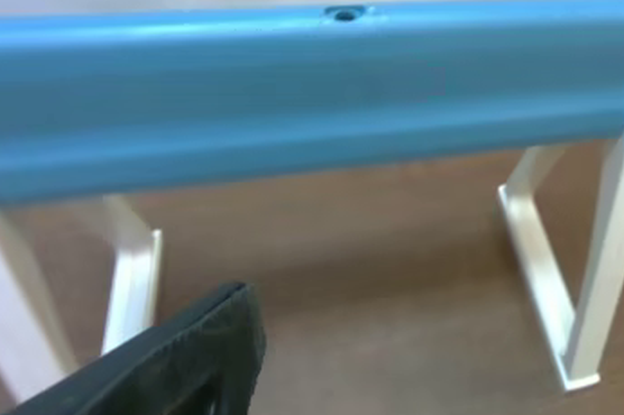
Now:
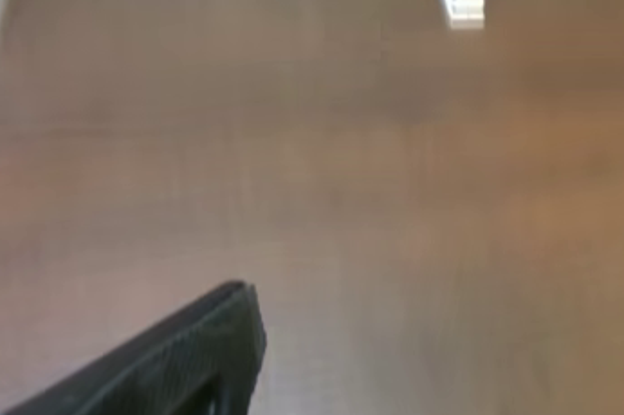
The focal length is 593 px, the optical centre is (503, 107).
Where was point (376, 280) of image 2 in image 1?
out of view
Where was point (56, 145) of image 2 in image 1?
out of view
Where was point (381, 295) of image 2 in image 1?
out of view
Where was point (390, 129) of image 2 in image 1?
out of view
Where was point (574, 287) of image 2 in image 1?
out of view
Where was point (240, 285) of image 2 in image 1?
on the gripper
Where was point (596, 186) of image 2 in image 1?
out of view
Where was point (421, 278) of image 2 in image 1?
out of view
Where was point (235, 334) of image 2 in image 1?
on the gripper
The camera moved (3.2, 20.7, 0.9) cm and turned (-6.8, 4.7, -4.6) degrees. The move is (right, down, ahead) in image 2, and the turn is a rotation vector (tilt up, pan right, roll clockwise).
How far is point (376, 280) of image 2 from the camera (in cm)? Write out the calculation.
Same point in image 1: out of view, so can't triangulate
Estimated depth ≈ 30.4 cm
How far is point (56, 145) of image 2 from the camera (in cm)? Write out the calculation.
Same point in image 1: out of view, so can't triangulate
Estimated depth ≈ 30.0 cm
